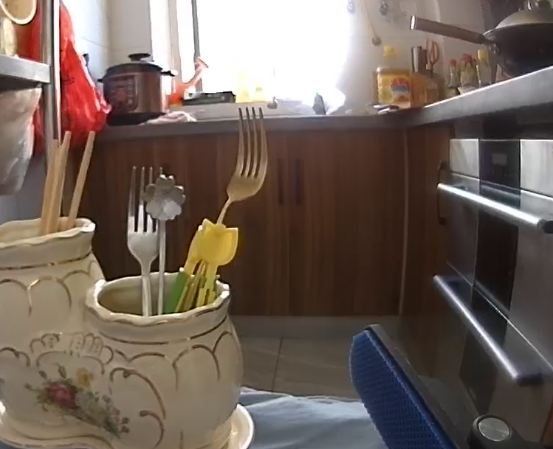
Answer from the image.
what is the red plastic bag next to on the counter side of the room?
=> it's next to the dark round cooker on the left end of the counter.
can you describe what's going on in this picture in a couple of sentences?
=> two cream-colored ceramic pots with gold trim stand in the foreground, holding forks, wooden sticks and other small utensils. behind them are brown wooden cabinets and a bright window, with a cooker and some bottles along the counter. a blue textured pad pokes in at the bottom right.
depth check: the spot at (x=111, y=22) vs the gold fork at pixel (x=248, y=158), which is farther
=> The more distant is the spot at (x=111, y=22).
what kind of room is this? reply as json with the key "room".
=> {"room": "kitchen"}
